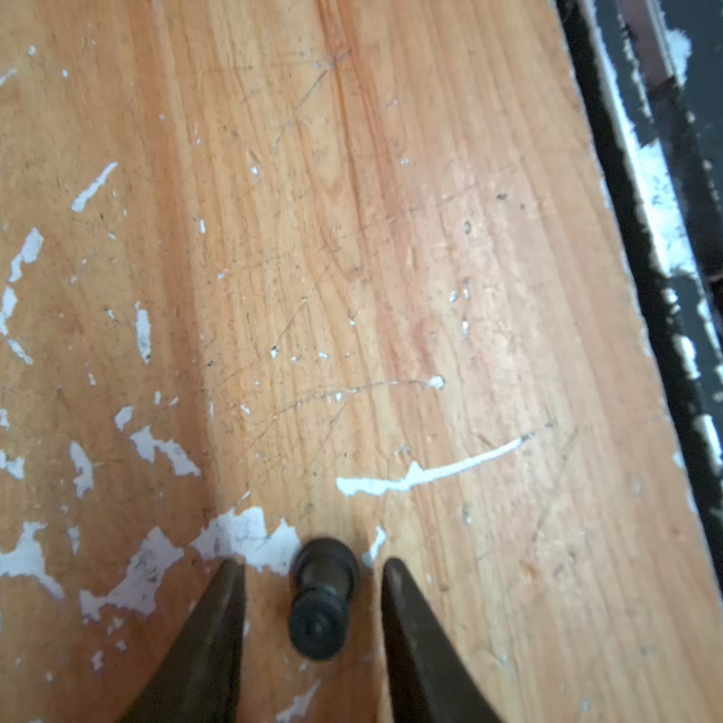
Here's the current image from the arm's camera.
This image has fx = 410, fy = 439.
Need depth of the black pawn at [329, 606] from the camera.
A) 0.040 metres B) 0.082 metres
B
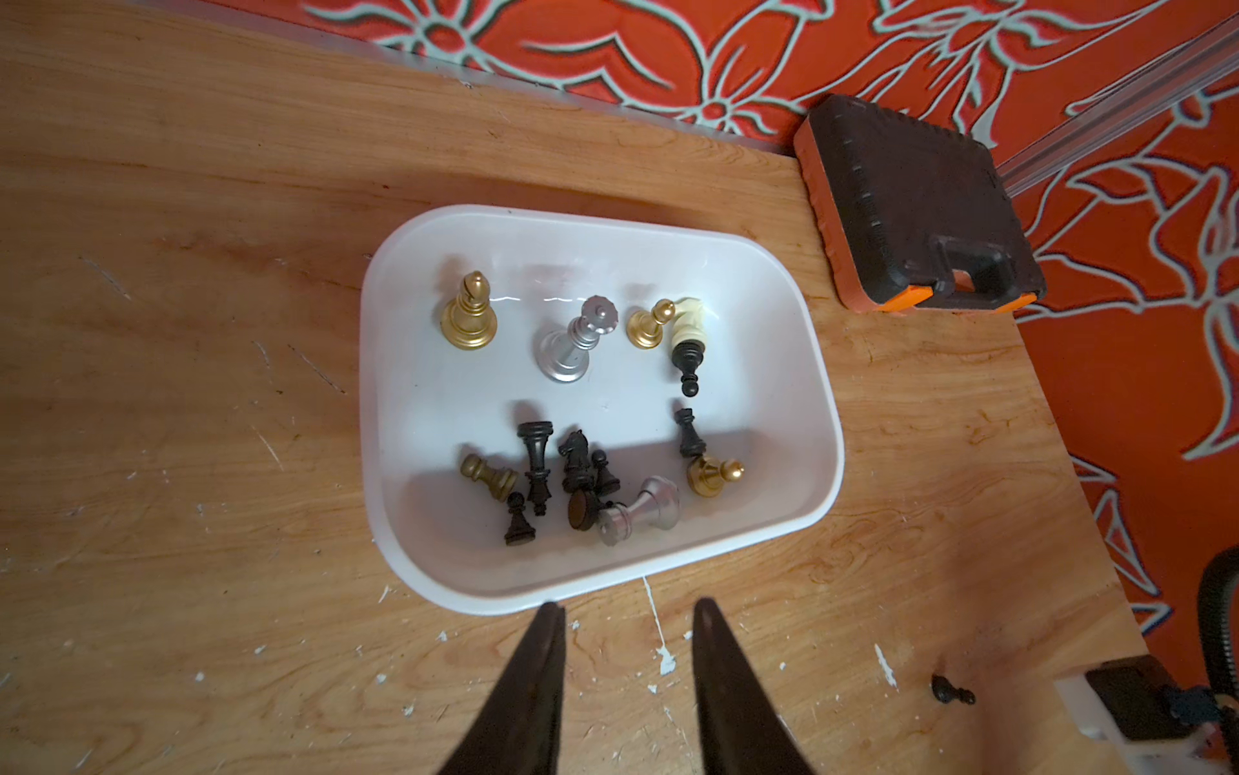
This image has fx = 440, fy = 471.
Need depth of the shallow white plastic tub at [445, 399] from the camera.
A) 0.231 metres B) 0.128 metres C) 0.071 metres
A
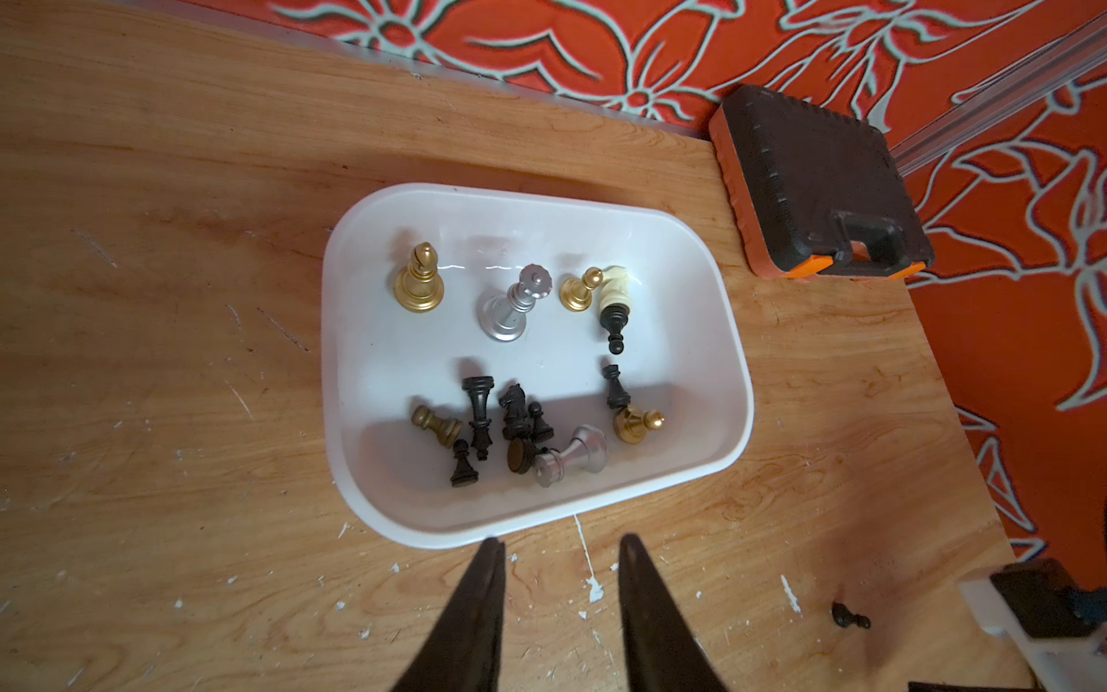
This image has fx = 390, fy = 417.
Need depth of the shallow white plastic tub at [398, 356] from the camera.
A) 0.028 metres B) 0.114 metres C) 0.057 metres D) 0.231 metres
D
